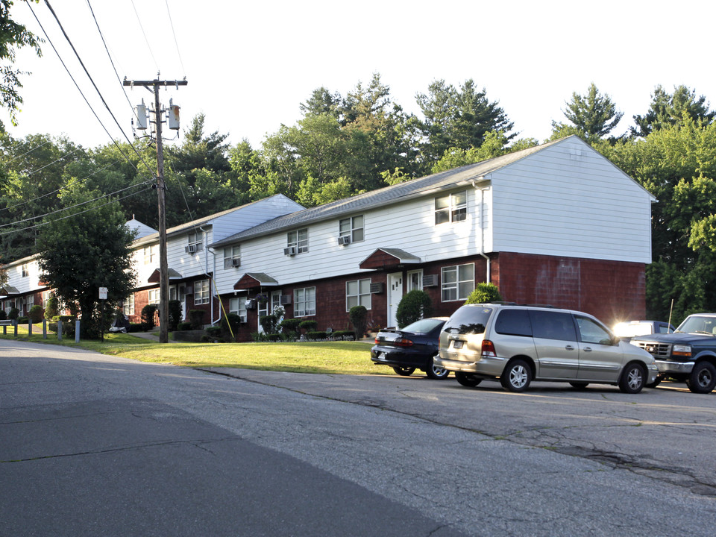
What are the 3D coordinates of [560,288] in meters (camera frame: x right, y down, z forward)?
(7.77, 0.76, 29.16)

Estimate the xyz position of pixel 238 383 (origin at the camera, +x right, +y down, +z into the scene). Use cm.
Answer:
(-231, 222, 1445)

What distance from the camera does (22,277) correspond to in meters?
67.0

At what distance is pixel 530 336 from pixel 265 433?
7.84 meters

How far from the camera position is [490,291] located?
26.2 metres

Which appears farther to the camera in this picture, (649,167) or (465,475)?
(649,167)

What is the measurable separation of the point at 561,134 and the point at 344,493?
196 ft

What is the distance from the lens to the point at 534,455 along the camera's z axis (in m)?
8.26

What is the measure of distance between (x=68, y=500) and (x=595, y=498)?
14.5 feet

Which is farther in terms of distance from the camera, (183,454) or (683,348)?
(683,348)

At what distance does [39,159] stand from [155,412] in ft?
248

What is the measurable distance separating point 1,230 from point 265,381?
6985 centimetres

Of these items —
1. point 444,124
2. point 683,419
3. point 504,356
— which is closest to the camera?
point 683,419

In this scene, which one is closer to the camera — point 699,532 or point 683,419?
point 699,532

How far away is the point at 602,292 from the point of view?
1192 inches

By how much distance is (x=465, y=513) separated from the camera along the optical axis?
5.84 metres

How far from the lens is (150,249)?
50416mm

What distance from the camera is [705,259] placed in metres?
45.5

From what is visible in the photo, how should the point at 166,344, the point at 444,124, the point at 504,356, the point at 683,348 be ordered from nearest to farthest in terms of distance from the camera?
the point at 504,356 → the point at 683,348 → the point at 166,344 → the point at 444,124

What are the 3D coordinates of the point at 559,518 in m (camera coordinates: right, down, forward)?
(1.54, 1.91, 5.78)

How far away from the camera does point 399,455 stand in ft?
26.0

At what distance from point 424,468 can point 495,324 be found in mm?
8054

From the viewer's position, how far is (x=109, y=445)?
8220 millimetres
